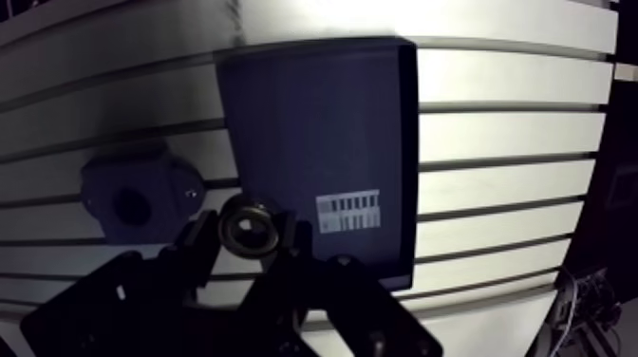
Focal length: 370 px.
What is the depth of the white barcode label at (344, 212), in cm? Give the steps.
Actual span ≈ 4.9 cm
Edges: (318, 215), (379, 208)
Span in pixels = √((379 − 318)² + (215 − 208)²) = 61 px
Depth = focal length × actual span ÷ span in pixels = 370 × 4.9 ÷ 61 = 29.7 cm
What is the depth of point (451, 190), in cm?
29.6
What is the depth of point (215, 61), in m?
0.241
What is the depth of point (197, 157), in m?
0.271
